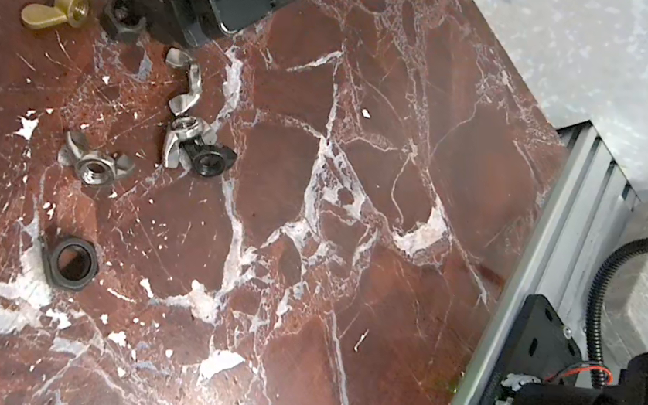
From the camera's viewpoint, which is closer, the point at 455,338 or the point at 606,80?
the point at 455,338

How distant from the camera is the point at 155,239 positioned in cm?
27.4

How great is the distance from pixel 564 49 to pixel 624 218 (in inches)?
6.79

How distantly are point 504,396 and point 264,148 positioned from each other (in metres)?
0.245

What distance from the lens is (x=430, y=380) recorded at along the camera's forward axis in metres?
0.395

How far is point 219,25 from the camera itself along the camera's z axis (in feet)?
0.667

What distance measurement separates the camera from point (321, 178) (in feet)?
1.183

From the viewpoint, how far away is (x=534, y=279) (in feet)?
1.625

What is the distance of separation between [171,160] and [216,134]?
40 mm

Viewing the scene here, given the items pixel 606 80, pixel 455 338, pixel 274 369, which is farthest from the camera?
pixel 606 80

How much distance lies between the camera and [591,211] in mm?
578

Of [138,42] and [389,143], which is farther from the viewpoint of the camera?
[389,143]

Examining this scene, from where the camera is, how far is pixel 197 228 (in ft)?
0.957

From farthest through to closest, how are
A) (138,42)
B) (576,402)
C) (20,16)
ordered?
(576,402), (138,42), (20,16)

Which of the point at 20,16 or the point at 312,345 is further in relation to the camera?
the point at 312,345

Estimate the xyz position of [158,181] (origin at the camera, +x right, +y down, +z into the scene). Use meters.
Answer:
(-0.094, -0.011, 0.280)

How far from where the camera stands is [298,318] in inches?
12.96

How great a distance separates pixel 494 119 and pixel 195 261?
32.5 cm

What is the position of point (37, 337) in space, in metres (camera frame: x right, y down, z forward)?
(-0.135, 0.060, 0.226)

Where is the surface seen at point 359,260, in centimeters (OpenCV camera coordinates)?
(1.9, 3.5, 37.1)

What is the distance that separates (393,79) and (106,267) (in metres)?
0.269

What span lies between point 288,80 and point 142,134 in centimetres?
11.7

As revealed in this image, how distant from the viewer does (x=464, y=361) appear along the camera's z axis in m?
0.421
